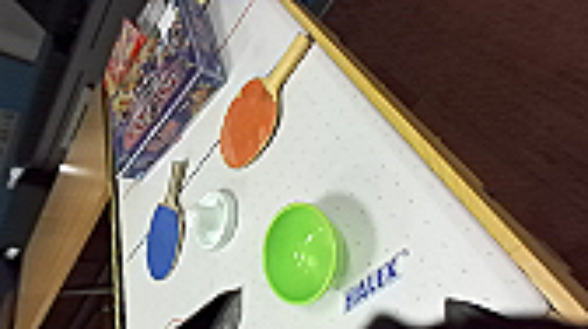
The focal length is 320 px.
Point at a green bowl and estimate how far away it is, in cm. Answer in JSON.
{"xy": [302, 253], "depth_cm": 39.6}
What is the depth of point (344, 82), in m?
0.424
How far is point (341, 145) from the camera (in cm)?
40.4
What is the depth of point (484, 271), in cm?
26.2
